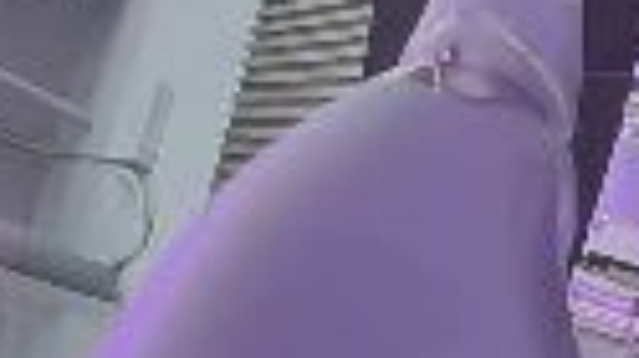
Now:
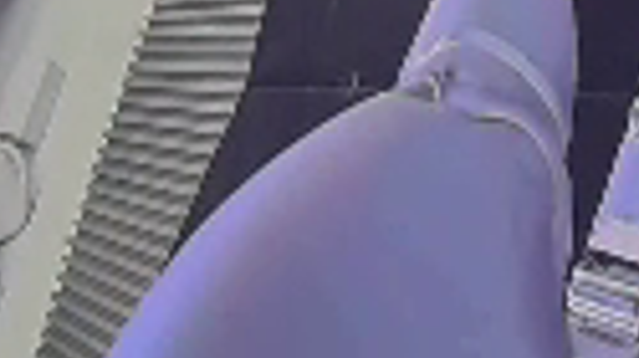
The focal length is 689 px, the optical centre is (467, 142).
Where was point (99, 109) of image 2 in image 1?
[212, 126]
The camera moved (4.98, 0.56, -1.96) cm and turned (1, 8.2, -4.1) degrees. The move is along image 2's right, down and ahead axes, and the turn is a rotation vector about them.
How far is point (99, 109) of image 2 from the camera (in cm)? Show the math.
Match in image 1: (212, 126)
Lens distortion: too large to triangulate
Depth by eye ≈ 156.8 cm
